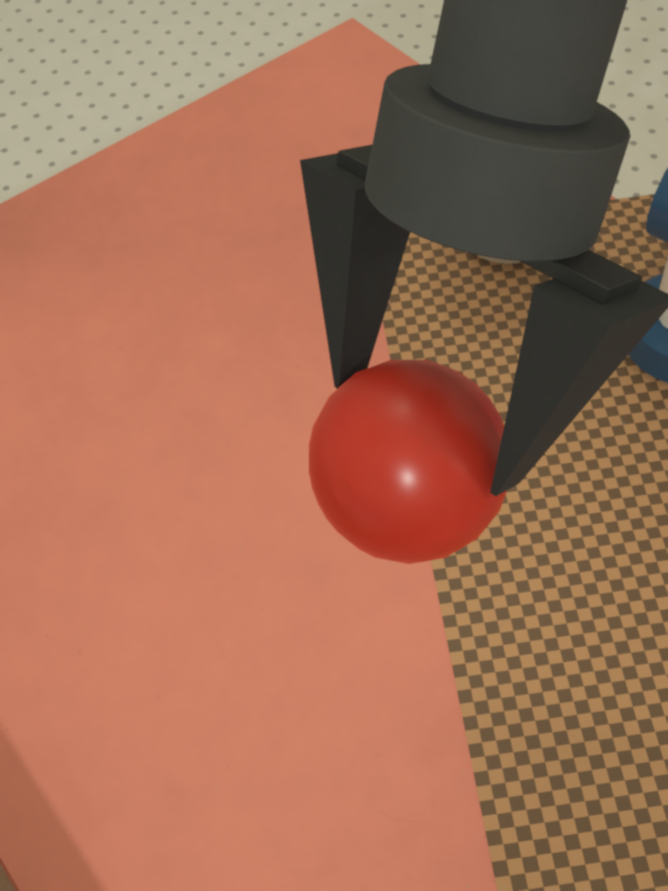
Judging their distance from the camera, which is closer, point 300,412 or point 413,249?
point 300,412

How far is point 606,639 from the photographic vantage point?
26.61 inches

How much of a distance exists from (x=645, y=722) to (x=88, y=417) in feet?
1.432

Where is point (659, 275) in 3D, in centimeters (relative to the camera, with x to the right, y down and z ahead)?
(23.8, -12.4, 80.0)

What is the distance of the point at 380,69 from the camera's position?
1.017m

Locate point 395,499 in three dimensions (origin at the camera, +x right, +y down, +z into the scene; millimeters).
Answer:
(22, 20, 401)

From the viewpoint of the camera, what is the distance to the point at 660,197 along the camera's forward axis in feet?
2.250

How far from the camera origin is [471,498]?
0.406 m

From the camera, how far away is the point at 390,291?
0.441 meters

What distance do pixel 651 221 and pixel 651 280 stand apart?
104mm

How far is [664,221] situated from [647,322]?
363 millimetres

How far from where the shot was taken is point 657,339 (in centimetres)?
76.5

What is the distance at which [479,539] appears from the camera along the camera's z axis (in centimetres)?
72.2

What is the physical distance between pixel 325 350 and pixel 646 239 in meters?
0.274

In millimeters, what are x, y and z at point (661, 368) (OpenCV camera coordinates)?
(231, -54, 774)

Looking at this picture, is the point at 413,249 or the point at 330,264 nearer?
the point at 330,264

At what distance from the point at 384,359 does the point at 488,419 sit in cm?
40.7

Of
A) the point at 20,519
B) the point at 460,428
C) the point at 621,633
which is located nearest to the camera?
the point at 460,428

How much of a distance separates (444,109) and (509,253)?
1.94 inches

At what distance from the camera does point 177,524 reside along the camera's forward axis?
0.744m

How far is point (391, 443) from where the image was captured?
39.9 cm

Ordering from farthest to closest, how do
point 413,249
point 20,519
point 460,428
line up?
1. point 413,249
2. point 20,519
3. point 460,428

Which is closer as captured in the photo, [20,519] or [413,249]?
[20,519]
